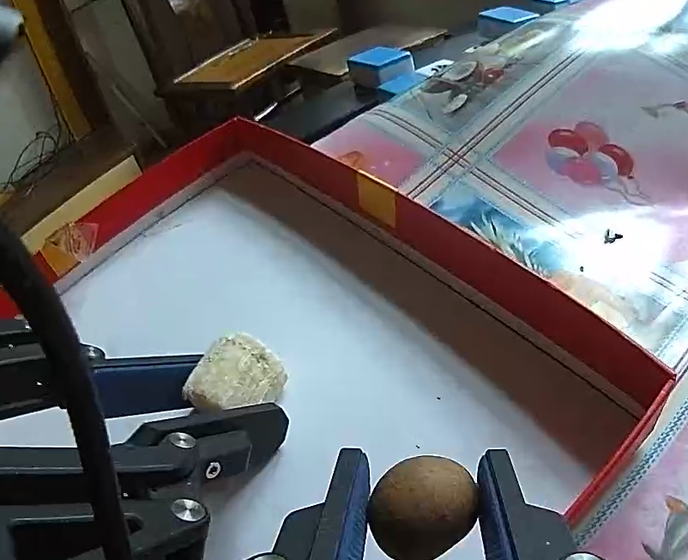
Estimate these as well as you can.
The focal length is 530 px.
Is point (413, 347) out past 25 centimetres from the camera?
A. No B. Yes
A.
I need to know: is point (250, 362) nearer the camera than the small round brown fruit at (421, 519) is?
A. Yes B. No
B.
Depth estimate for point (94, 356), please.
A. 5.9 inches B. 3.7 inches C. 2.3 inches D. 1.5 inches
A.
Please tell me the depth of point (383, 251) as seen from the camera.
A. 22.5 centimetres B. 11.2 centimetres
A.
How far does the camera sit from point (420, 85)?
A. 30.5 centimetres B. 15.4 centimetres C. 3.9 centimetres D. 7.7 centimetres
A.
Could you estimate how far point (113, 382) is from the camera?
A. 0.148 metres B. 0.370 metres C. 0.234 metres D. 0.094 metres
A.
